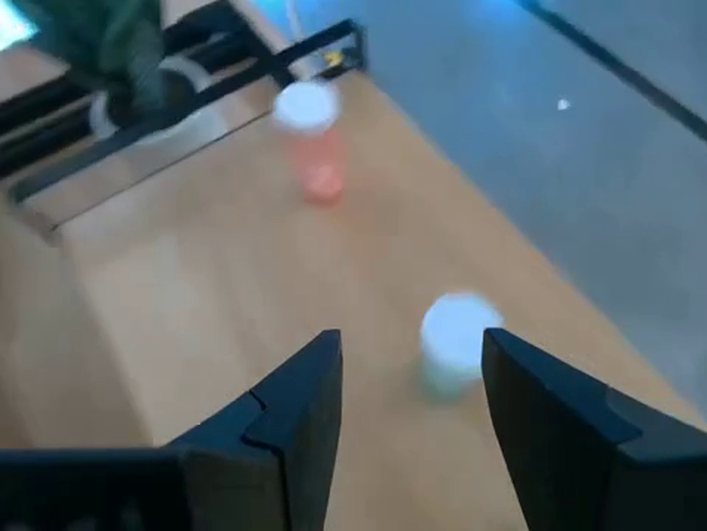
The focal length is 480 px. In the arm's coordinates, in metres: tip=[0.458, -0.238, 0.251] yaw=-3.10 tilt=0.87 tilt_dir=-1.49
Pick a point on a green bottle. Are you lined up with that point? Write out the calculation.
Green bottle: pixel (455, 342)
Where the gripper would land if lowered vertically: (413, 432)
Error right in the picture ≈ 0.013 m
Error up in the picture ≈ 0.016 m
Picture right, in the arm's axes = (cos(yaw), sin(yaw)) = (cos(-3.10), sin(-3.10)) = (-0.999, -0.042)
Picture up, in the arm's axes = (-sin(yaw), cos(yaw)) = (0.042, -0.999)
Move = error right * picture right + error up * picture up = 0.013 * (-0.999, -0.042) + 0.016 * (0.042, -0.999) = (-0.012, -0.017) m
Goal = tip + move = (0.458, -0.238) + (-0.012, -0.017) = (0.446, -0.255) m
Distance to move = sqrt((-0.012)^2 + (-0.017)^2) = 0.021 m
Lined up (within 0.02 m)? 0.021 >= 0.02, so no
